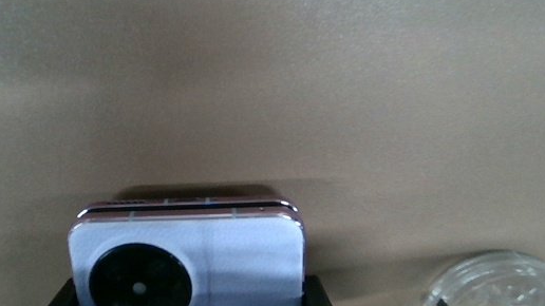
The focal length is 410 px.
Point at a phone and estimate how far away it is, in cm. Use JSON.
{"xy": [189, 283], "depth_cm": 12.5}
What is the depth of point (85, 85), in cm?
13.1
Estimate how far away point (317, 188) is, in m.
0.144
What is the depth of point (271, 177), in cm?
14.2
